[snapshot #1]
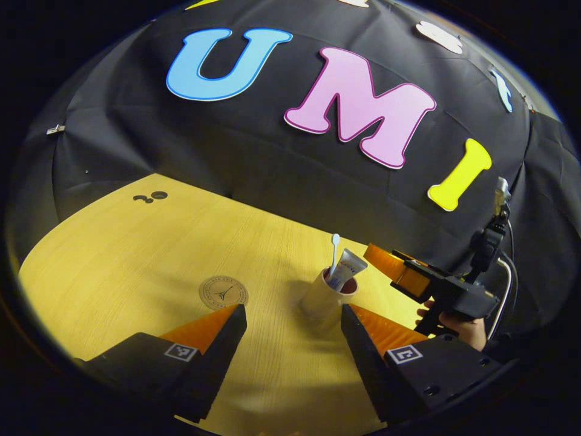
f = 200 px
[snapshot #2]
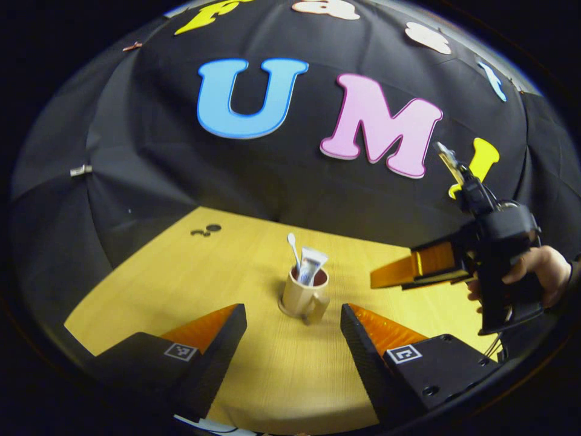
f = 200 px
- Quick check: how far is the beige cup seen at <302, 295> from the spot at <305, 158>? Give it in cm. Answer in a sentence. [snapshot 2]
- The estimated distance from the spot at <305, 158> to the beige cup seen at <302, 295> is 43.8 cm.
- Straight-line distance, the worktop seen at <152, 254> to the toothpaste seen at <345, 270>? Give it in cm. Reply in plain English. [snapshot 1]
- Straight-line distance, the worktop seen at <152, 254> to the toothpaste seen at <345, 270>: 38.5 cm.
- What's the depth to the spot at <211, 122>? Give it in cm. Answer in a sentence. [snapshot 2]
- The spot at <211, 122> appears at a camera distance of 49.2 cm.
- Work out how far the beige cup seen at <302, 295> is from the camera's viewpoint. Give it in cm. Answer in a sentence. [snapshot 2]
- The range from the camera to the beige cup seen at <302, 295> is 32.5 cm.
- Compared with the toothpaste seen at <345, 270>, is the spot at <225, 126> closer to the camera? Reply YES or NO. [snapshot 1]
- NO.
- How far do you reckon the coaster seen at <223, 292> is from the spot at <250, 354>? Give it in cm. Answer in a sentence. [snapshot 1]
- The real-world distance between the coaster seen at <223, 292> and the spot at <250, 354> is approximately 14.2 cm.
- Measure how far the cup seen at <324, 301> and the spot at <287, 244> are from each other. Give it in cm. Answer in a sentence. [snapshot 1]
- The 3D distance between the cup seen at <324, 301> and the spot at <287, 244> comes to 24.6 cm.
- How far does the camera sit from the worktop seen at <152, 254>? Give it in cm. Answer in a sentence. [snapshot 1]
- The distance between the lens and the worktop seen at <152, 254> is 32.6 cm.
